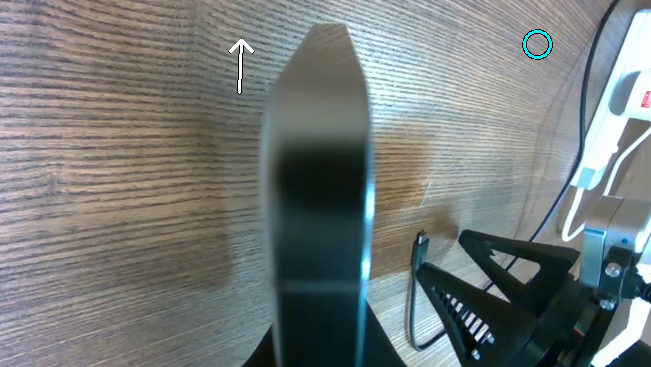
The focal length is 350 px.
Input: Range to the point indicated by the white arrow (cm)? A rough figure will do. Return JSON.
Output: {"answer_cm": 11}
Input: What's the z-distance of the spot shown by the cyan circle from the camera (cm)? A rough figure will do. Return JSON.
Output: {"answer_cm": 24}
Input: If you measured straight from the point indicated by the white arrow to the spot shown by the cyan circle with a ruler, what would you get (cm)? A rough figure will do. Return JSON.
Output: {"answer_cm": 23}
